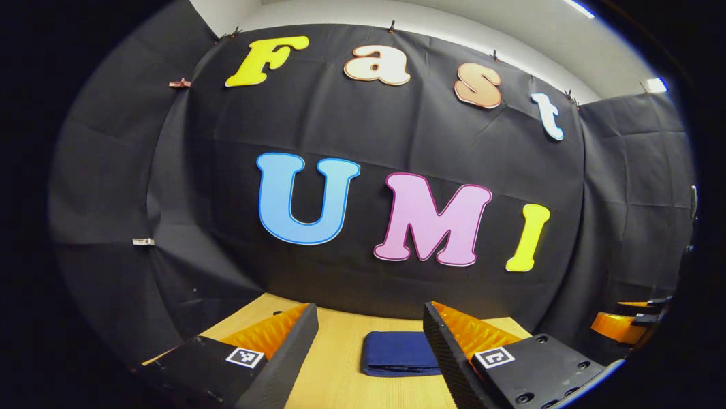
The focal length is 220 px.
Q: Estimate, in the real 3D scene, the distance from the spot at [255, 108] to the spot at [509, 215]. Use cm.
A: 93.7cm.
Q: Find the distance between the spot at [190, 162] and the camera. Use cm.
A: 61.4cm.
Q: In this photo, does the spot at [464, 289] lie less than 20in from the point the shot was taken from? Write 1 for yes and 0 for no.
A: 0
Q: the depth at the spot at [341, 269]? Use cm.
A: 64.8cm.
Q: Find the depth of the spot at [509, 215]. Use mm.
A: 603mm.
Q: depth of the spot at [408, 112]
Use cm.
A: 60.9cm.
